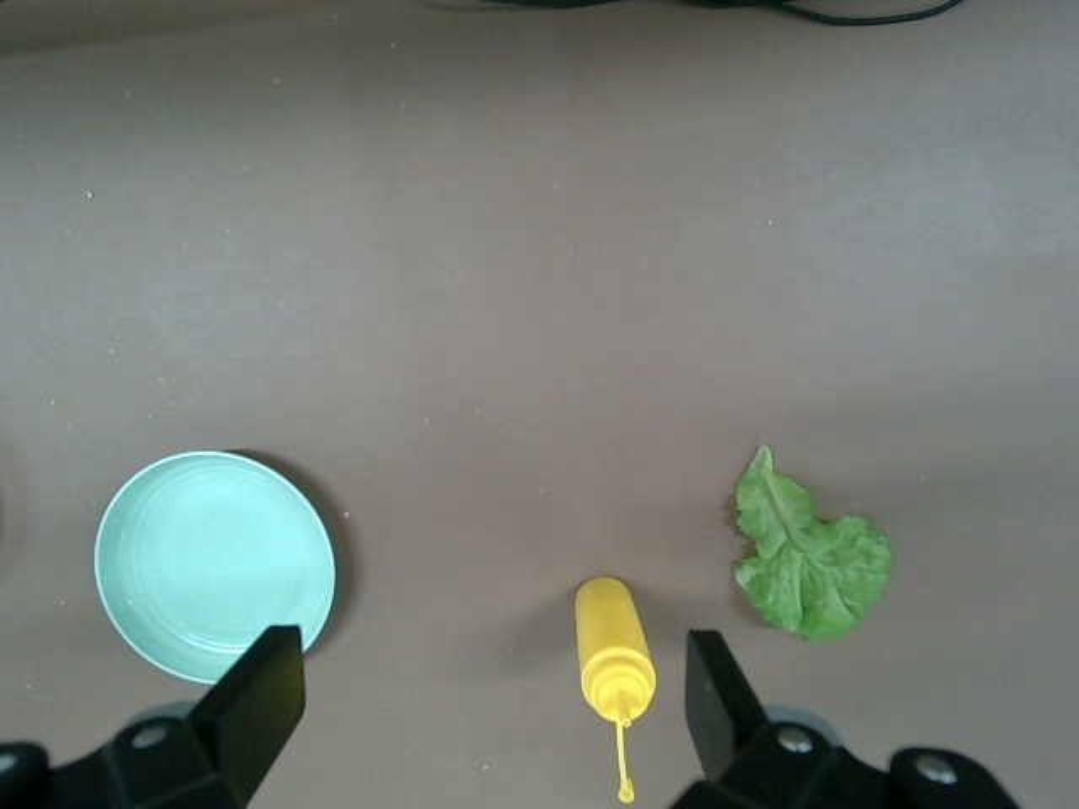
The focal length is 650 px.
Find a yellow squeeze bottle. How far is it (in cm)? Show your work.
Location: (612, 649)
Opposite edges: (586, 697), (654, 677)
Apparent size = √((654 − 586)² + (697 − 677)²) = 71 px
True size ≈ 4.5 cm
Distance = focal length × true size / apparent size = 650 × 4.5 / 71 = 41.2 cm
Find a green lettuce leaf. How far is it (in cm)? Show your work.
Location: (815, 573)
Opposite edges: (739, 512), (866, 607)
Apparent size = √((866 − 739)² + (607 − 512)²) = 159 px
True size ≈ 13.6 cm
Distance = focal length × true size / apparent size = 650 × 13.6 / 159 = 55.6 cm
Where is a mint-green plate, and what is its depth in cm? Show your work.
Location: (211, 555)
Opposite edges: (102, 601), (321, 522)
Apparent size = √((321 − 102)² + (601 − 522)²) = 233 px
True size ≈ 19.4 cm
Distance = focal length × true size / apparent size = 650 × 19.4 / 233 = 54.1 cm
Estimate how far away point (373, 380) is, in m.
0.533
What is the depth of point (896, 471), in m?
0.533
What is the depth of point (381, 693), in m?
0.565
